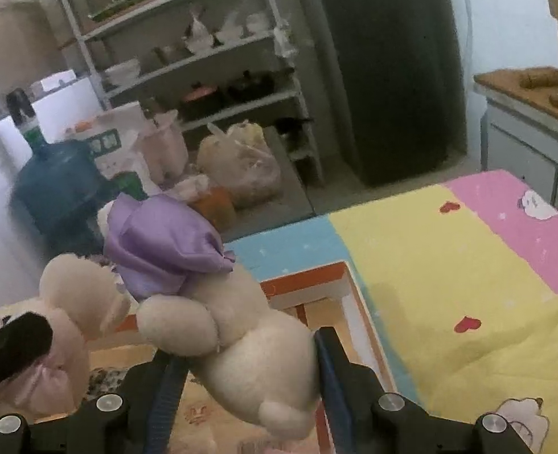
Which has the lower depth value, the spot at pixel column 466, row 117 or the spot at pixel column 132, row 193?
spot at pixel column 132, row 193

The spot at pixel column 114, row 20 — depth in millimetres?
1401

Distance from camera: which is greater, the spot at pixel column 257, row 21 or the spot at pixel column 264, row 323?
spot at pixel column 257, row 21

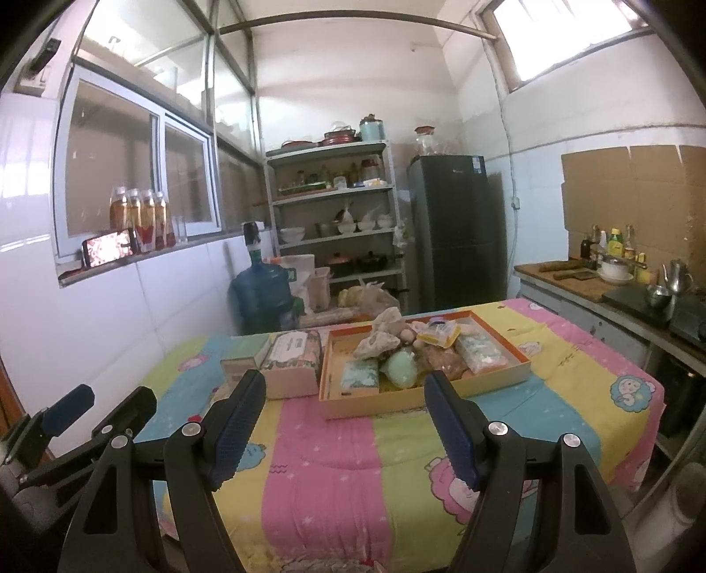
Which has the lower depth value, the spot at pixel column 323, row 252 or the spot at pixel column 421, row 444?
spot at pixel column 421, row 444

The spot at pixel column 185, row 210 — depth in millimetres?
976

